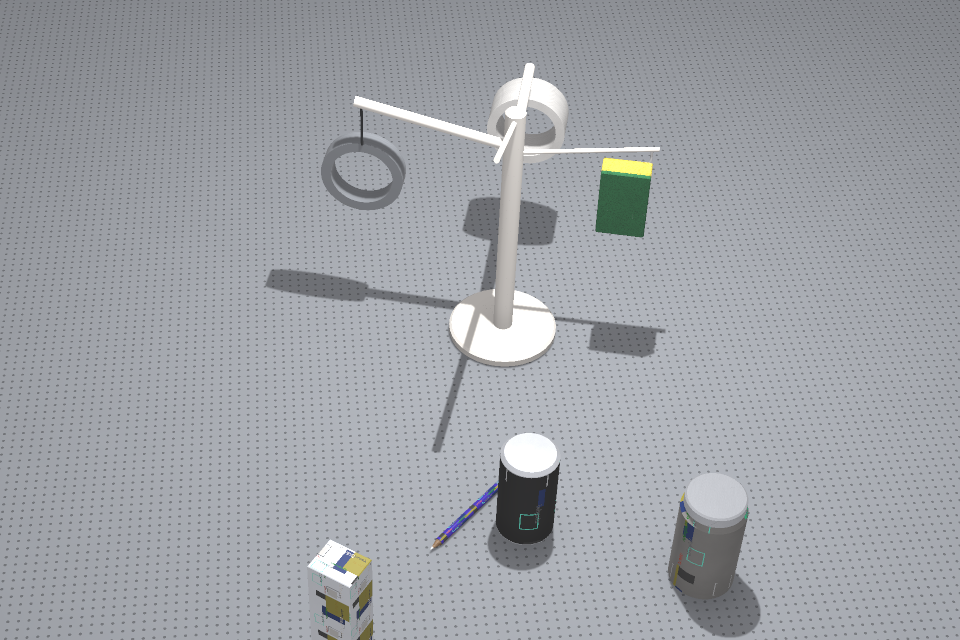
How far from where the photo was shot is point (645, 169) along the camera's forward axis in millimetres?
1840

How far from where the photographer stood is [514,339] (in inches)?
80.01

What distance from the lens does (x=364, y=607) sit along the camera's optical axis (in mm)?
1574

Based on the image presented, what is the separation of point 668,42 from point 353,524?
43.77 inches

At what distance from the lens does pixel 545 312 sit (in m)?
2.072

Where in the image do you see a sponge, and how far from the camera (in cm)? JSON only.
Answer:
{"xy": [623, 197], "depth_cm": 185.2}

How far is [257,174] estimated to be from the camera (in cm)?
228.5

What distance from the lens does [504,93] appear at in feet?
6.564

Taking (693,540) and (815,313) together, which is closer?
(693,540)

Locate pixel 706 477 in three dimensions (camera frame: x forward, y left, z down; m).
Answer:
(1.707, -0.242, 0.168)

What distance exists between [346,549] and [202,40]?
4.017 feet

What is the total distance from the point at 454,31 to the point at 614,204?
81.3 cm

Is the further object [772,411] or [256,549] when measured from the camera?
[772,411]

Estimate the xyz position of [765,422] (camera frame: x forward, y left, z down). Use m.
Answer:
(1.960, -0.350, 0.126)

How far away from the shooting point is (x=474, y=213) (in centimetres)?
223.8

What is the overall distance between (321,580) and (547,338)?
598mm

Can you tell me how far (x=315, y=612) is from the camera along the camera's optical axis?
157.8cm

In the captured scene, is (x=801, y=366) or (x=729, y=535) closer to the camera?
(x=729, y=535)
